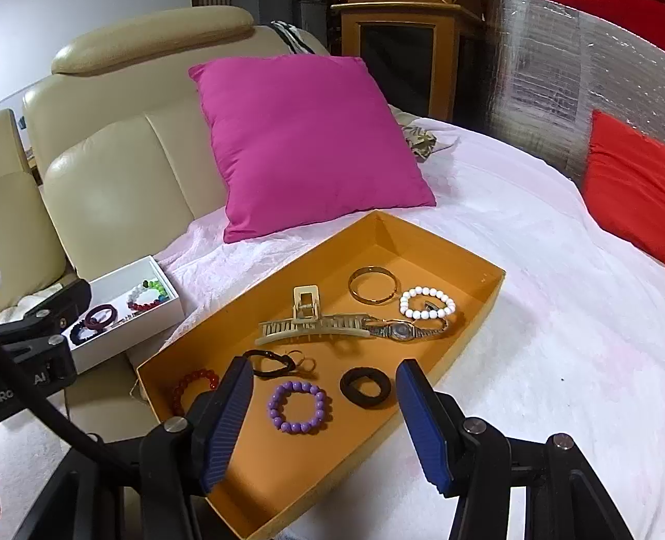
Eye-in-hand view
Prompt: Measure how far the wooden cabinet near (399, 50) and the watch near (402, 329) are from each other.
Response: Roughly 92.9 centimeters.

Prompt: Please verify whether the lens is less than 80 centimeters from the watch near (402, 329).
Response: Yes.

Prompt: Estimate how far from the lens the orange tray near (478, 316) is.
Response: Roughly 29.3 centimeters.

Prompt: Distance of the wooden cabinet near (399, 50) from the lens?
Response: Roughly 83.3 centimeters.

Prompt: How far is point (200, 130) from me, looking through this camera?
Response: Roughly 51.3 centimeters.

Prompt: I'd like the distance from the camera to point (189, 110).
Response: Roughly 51.3 centimeters.

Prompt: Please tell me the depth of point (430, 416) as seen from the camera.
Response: Roughly 8.4 centimeters.

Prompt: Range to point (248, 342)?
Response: Roughly 35.2 centimeters.

